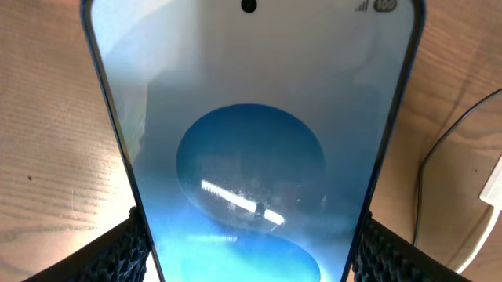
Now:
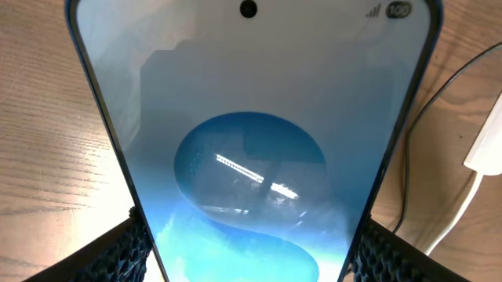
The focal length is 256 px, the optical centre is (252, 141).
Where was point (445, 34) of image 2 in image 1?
[458, 72]
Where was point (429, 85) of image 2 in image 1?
[443, 120]
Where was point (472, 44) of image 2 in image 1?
[486, 82]
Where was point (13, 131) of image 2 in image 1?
[53, 154]
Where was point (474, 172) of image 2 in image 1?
[491, 207]
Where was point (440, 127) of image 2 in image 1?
[454, 160]
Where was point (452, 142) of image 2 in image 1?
[466, 176]
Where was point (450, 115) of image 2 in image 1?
[464, 149]
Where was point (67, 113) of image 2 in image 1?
[102, 139]
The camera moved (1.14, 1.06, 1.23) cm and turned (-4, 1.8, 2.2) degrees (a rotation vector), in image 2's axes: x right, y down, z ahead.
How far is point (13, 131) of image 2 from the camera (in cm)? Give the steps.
Match in image 1: (53, 154)
Lens distortion: small
With the camera's turn undone = (53, 154) rotated by (4, -1.8, -2.2) degrees = (41, 144)
Shift in x = 41 − 13 = 28 px
Pixels from centre = 41 − 252 = -211 px
Depth = (focal length × move right − pixels from centre × move ahead) ÷ shift = (256 × 1.14 − (-211) × 1.23) ÷ 28 = (291.84 − (-259.53)) ÷ 28 = 551.37 ÷ 28 = 19.7 cm
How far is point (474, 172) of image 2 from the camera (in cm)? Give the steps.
Match in image 1: (491, 207)
Lens distortion: small
With the camera's turn undone = (491, 207) rotated by (4, -1.8, -2.2) degrees = (475, 178)
Shift in y = 178 − 172 = 6 px, too small to triangulate
Depth by eye ≈ 38.9 cm
